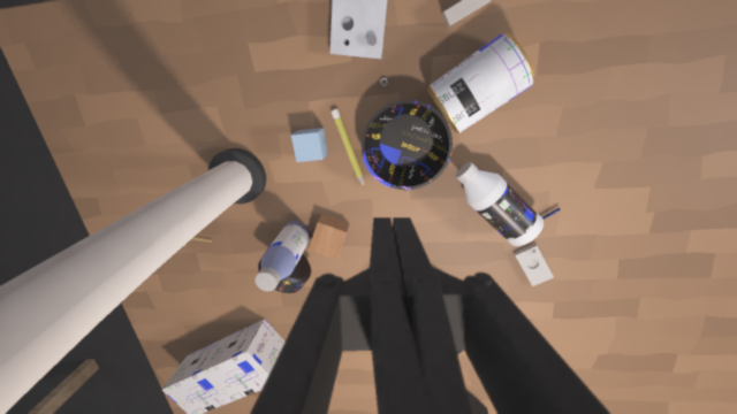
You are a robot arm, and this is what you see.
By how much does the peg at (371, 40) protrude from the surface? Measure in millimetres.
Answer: 8 mm
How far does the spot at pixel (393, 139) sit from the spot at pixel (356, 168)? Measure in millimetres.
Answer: 71 mm
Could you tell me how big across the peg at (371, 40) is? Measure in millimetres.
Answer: 13 mm
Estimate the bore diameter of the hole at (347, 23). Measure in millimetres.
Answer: 17 mm
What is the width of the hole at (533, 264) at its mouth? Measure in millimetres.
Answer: 18 mm
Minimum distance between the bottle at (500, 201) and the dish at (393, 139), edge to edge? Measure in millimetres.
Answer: 24 mm
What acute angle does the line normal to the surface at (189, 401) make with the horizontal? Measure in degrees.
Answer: 90°
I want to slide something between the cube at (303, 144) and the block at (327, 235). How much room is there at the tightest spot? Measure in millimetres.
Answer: 102 mm
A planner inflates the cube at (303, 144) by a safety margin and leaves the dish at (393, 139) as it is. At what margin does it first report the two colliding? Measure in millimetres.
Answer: 59 mm
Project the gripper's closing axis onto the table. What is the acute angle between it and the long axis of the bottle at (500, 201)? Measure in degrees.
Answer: 42°
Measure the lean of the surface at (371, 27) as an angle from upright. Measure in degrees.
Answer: 90°
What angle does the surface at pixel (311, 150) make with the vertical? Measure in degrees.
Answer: 90°
